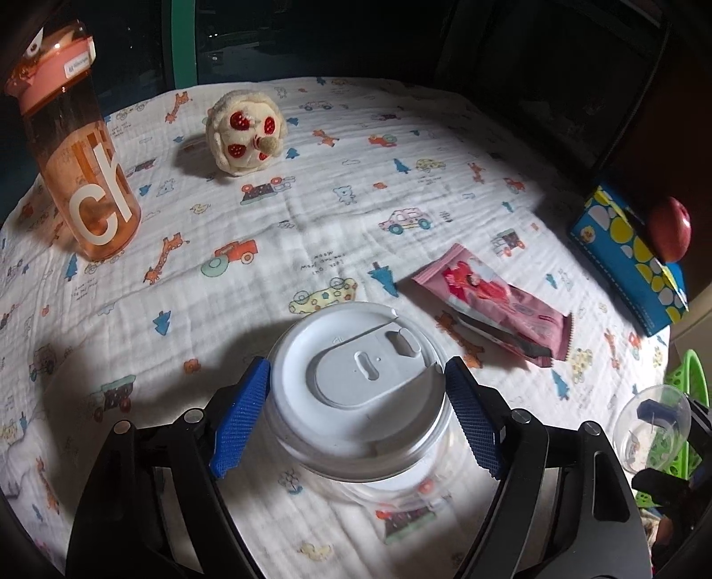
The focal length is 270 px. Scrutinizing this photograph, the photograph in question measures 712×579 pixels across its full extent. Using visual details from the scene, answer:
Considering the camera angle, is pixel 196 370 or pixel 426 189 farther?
pixel 426 189

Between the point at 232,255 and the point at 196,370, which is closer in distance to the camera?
the point at 196,370

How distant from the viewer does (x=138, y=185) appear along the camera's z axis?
0.223m

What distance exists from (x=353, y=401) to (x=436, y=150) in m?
0.354

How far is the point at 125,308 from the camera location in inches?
5.98

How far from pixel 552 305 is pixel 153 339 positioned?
1.120 feet

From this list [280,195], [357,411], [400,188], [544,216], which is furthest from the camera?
[544,216]

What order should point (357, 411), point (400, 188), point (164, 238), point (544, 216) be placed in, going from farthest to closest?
1. point (544, 216)
2. point (400, 188)
3. point (164, 238)
4. point (357, 411)

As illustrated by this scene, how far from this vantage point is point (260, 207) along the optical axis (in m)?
0.226

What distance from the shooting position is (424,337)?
0.128m

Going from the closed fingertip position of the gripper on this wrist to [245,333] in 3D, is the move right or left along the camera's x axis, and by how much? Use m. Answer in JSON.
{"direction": "left", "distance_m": 0.072}

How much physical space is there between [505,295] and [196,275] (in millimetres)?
245

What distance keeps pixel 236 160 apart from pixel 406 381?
238 mm

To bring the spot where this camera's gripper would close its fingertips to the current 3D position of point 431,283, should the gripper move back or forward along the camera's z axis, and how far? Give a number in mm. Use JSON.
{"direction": "forward", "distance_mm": 61}

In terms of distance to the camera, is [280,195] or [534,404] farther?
[280,195]

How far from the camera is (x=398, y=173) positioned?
0.287 metres

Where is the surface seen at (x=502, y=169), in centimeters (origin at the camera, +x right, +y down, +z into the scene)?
(22.4, -18.4, 35.5)

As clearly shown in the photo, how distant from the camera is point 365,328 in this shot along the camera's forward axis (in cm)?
13.2

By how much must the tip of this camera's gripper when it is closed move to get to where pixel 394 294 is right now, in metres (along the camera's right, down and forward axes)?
(0.027, -0.030, 0.069)

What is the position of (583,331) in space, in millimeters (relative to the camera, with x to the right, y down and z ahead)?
(234, 45, 211)

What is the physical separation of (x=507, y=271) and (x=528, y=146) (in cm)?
45.0

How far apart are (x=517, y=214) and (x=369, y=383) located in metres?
0.295

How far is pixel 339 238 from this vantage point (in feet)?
0.718

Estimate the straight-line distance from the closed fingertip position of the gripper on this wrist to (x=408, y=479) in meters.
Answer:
0.083

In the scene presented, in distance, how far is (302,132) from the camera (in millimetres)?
313

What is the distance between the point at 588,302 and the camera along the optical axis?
0.234m

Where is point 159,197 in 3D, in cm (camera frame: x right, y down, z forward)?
(-20.4, -9.2, 21.6)
